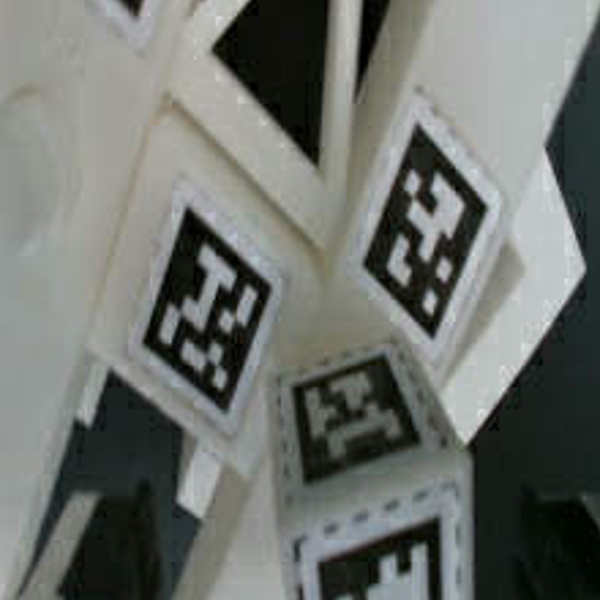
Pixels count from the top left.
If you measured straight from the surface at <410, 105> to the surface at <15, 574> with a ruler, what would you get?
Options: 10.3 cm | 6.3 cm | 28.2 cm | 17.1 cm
10.3 cm
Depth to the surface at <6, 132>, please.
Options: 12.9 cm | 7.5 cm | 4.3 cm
7.5 cm
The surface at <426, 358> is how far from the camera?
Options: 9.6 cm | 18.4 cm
9.6 cm
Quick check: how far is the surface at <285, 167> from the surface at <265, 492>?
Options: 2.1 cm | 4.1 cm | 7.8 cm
4.1 cm
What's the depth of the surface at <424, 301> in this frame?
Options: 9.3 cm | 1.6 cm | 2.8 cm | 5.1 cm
9.3 cm
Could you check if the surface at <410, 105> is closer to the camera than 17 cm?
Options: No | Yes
Yes
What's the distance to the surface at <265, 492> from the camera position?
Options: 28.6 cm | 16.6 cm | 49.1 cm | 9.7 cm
9.7 cm
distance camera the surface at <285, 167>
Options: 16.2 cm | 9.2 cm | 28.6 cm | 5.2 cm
9.2 cm
